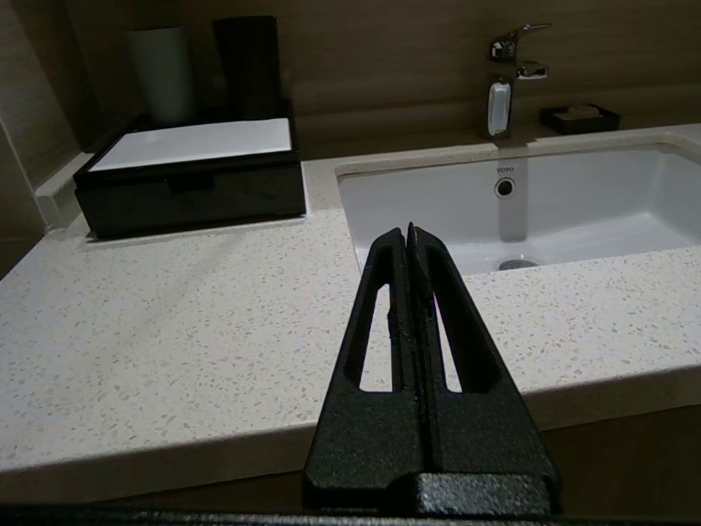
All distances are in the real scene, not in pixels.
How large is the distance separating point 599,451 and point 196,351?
0.934 feet

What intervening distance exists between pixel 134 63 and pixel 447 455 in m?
0.63

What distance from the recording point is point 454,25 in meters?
0.68

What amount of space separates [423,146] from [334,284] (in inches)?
14.68

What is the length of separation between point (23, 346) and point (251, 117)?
1.209 feet

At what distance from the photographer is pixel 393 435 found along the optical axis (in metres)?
0.08

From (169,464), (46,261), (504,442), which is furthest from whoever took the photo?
(46,261)

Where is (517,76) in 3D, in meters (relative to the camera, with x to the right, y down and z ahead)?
(0.222, -0.247, 0.621)

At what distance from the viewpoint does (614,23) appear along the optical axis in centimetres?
69.7

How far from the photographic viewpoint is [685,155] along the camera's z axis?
64.1 cm

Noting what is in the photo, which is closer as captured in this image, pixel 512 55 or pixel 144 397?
pixel 144 397

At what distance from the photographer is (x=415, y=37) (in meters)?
0.68

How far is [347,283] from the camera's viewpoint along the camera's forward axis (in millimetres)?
387

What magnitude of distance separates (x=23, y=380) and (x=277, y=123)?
0.39 meters

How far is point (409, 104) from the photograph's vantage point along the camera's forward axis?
2.393 ft

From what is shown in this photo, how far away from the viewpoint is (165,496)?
0.933 ft

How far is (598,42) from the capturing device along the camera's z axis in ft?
2.33

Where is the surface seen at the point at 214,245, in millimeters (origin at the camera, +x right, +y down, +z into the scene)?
(-130, -17, 460)

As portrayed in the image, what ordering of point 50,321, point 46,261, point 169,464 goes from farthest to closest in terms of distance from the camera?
1. point 46,261
2. point 50,321
3. point 169,464

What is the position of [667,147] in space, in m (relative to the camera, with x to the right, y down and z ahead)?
(0.459, -0.167, 0.665)

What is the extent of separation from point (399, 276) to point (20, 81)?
546 mm

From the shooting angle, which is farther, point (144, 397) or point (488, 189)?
point (488, 189)

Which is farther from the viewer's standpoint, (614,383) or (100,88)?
(100,88)
